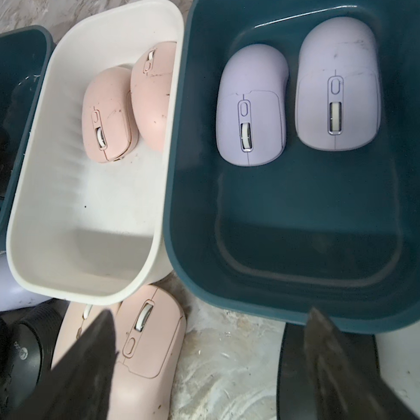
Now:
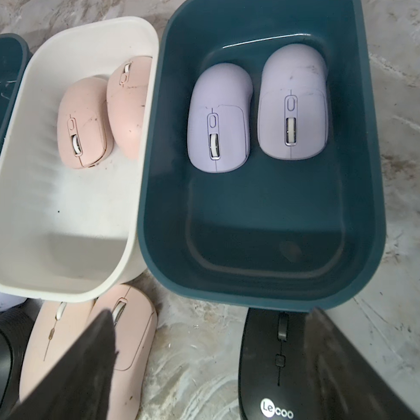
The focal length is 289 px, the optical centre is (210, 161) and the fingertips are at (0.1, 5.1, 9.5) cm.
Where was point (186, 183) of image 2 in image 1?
[215, 178]
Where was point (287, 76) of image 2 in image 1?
[330, 54]
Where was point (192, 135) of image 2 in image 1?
[221, 124]
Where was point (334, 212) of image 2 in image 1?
[388, 212]
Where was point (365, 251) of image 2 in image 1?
out of view
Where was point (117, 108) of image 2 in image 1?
[141, 98]
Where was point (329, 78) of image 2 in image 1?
[381, 55]
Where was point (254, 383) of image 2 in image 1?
[295, 404]
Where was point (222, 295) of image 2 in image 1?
[254, 306]
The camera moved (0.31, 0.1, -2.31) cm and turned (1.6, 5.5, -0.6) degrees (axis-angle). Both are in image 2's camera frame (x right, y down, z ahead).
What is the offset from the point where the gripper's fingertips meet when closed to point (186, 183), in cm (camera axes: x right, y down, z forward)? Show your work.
In image 1: (215, 178)
Lens distortion: small
Without the rotation = (215, 178) rotated by (-1.6, -5.5, 0.6) degrees = (187, 186)
Parallax in y = 186 − 183 = 3 px, too small to triangulate
Depth ≈ 27.2 cm
Right of the camera ≈ -2.3 cm
Down from the camera ≈ 1.9 cm
Offset = (right, down, depth) − fingertips = (-2.3, 1.9, 27.2) − (0.1, 5.1, 9.5) = (-2.4, -3.2, 17.7) cm
Between the fingers? no
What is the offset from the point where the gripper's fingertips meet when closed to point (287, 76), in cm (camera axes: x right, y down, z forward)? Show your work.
In image 1: (330, 54)
Lens distortion: small
Without the rotation = (330, 54) rotated by (-1.6, -5.5, 0.6) degrees = (299, 68)
Parallax in x = 299 − 287 = 12 px
Pixels from centre = 299 − 210 = 89 px
Depth = (focal length × move right − pixels from centre × move ahead) / parallax = (289 × 0.31 − 89 × (-2.31)) / 12 = (89.59 − (-205.59)) / 12 = 295.18 / 12 = 24.6 cm
Right of the camera ≈ 6.5 cm
Down from the camera ≈ -6.8 cm
Offset = (right, down, depth) − fingertips = (6.5, -6.8, 24.6) − (0.1, 5.1, 9.5) = (6.4, -11.9, 15.1) cm
Between the fingers? no
